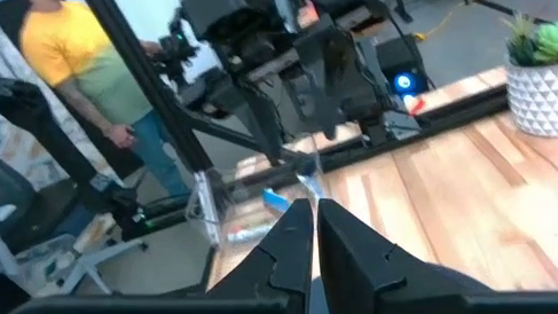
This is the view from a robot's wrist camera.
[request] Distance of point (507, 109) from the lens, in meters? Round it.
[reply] About 0.70 meters.
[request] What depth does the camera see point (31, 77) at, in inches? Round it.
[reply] About 110 inches.
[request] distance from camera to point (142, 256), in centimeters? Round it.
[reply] About 240 centimeters.
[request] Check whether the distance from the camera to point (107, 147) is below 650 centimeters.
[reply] Yes.
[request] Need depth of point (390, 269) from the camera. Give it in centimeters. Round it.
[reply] About 7 centimeters.
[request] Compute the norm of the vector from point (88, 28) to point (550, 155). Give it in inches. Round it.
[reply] About 74 inches.
